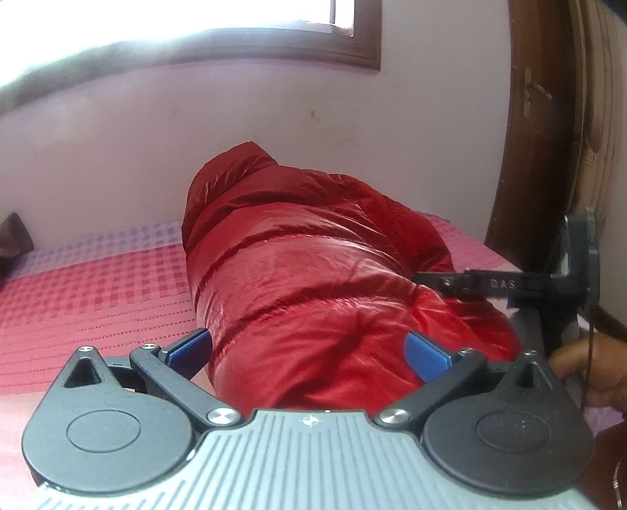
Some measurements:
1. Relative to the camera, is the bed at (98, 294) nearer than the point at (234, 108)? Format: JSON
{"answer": true}
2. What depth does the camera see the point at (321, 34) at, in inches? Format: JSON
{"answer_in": 17.0}
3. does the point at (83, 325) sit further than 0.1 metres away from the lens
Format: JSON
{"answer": true}
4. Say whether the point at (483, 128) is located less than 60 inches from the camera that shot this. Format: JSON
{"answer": true}
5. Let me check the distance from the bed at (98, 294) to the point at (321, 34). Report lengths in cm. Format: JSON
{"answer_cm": 59.0}
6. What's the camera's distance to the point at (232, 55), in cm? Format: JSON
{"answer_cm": 38.6}
